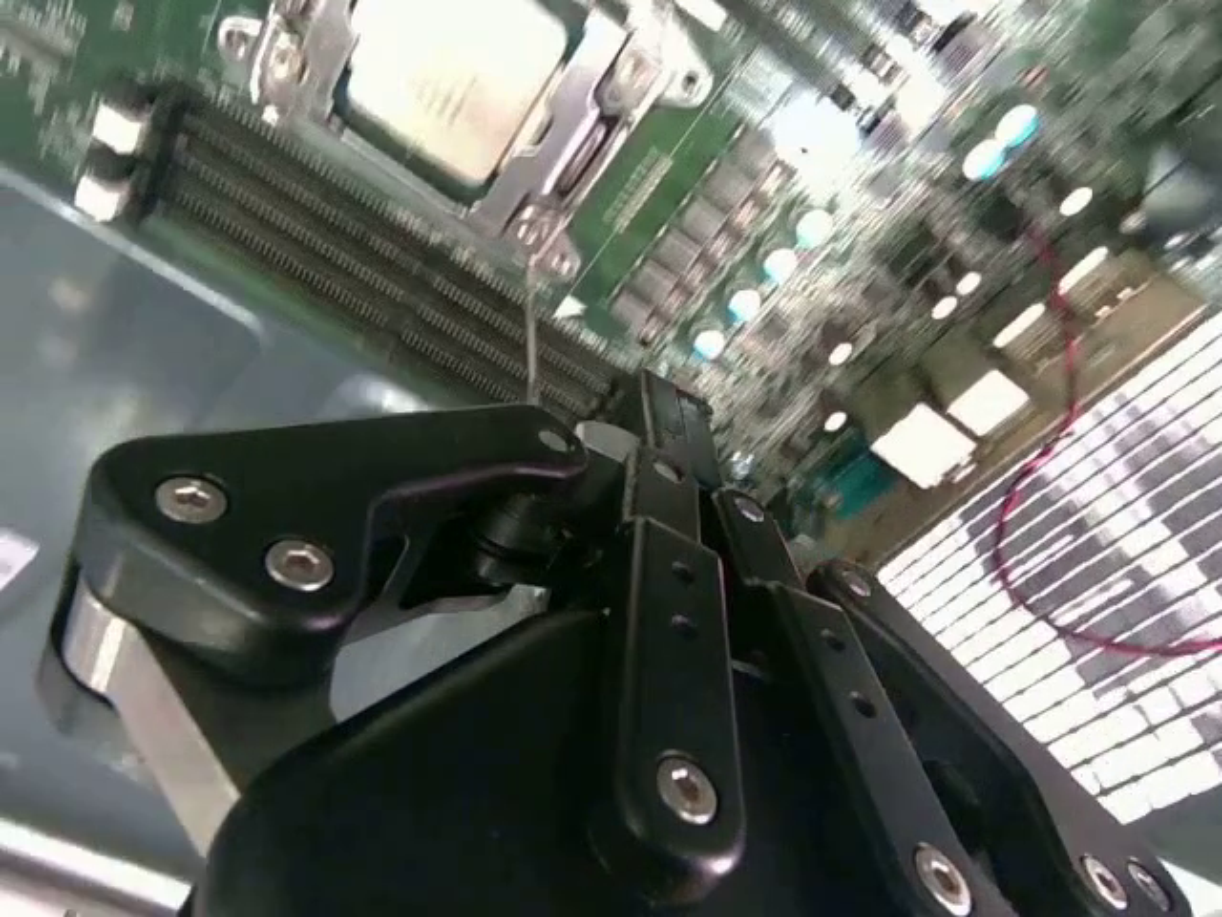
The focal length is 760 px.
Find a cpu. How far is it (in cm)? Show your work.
Pixel: (453, 75)
Endpoints: (350, 97), (545, 97)
Span in pixels = 545 − 350 = 195 px
Physical span ≈ 4.7 cm
Distance from the camera = focal length × physical span ÷ span in pixels = 760 × 4.7 ÷ 195 = 18.3 cm
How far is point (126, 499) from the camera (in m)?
0.069
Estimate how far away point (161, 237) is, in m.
0.212
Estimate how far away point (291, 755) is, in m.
0.061
